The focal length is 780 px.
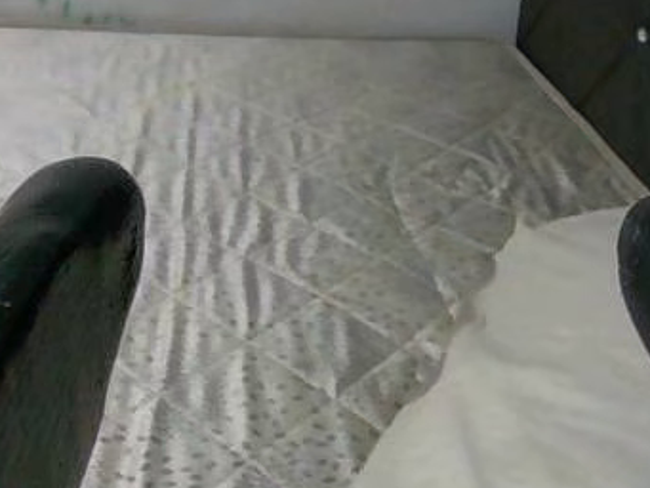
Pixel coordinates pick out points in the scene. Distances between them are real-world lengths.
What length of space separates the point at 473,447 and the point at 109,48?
1.009m

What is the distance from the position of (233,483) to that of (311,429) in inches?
3.00

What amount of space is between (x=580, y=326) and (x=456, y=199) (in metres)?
0.429

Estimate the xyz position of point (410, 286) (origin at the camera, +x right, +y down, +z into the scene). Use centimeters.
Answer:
(8.4, 4.1, 77.2)

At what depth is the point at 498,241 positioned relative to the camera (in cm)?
84.9

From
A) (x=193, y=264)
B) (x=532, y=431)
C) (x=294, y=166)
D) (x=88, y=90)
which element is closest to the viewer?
(x=532, y=431)

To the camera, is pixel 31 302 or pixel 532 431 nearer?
pixel 31 302

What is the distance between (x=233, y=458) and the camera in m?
0.587

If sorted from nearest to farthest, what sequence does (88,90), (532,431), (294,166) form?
1. (532,431)
2. (294,166)
3. (88,90)

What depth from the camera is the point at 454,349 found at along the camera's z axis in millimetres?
521

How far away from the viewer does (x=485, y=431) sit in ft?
1.419

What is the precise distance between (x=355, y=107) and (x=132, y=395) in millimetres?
603

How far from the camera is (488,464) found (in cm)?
41.2

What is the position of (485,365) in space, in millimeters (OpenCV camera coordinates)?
(98, 74, 485)

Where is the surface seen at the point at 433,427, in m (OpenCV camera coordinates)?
(0.062, 0.105, 0.457)

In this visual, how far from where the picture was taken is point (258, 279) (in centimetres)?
76.3

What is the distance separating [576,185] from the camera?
96.0 cm

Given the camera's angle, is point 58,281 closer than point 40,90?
Yes

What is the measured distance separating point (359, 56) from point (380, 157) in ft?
1.150

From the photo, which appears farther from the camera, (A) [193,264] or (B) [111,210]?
(A) [193,264]

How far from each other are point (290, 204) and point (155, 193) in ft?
0.504

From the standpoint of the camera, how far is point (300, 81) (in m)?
1.169

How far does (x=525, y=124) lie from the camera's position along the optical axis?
3.569ft
